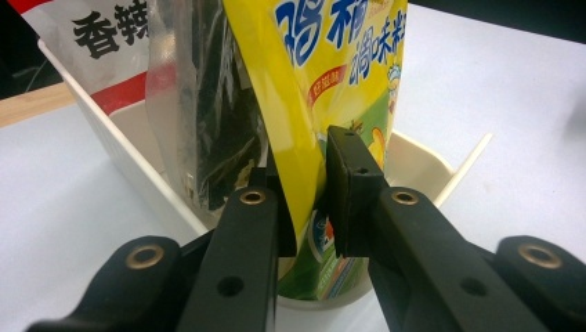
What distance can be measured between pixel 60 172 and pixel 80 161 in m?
0.016

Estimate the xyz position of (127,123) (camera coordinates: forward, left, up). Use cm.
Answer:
(17.9, 9.8, 2.5)

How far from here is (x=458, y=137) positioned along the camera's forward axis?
0.281 metres

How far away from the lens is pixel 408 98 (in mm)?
334

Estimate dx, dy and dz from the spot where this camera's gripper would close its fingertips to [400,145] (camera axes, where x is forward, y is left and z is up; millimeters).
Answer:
(76, -58, 19)

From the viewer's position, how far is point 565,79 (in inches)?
15.27

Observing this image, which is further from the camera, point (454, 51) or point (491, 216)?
point (454, 51)

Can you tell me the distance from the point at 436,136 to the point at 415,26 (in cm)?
34.0

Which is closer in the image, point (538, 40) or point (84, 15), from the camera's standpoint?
point (84, 15)

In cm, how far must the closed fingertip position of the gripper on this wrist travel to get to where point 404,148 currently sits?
9.7

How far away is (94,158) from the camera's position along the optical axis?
23.7 centimetres

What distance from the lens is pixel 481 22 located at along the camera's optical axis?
0.561m

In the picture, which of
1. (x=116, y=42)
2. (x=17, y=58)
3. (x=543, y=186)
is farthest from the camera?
(x=17, y=58)

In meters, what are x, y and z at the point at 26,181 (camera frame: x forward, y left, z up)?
(0.217, 0.194, -0.012)

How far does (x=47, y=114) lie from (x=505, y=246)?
352 millimetres

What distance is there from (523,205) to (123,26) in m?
0.313

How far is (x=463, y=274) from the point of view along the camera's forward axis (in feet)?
0.173

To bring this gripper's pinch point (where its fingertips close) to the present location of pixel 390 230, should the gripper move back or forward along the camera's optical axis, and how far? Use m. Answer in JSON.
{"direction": "back", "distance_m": 0.045}

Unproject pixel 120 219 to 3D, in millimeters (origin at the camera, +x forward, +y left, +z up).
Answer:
(199, 114, -36)

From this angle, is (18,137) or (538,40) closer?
(18,137)

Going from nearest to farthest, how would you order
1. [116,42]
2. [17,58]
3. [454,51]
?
[116,42]
[454,51]
[17,58]

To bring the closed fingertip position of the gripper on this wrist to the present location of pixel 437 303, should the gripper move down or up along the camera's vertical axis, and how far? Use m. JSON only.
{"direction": "down", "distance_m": 0.016}

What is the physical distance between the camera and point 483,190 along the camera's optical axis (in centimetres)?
23.1

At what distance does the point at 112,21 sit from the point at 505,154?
32.8cm

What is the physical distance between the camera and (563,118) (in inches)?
12.37

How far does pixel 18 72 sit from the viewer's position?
1.411 metres

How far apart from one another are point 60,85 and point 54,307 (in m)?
0.288
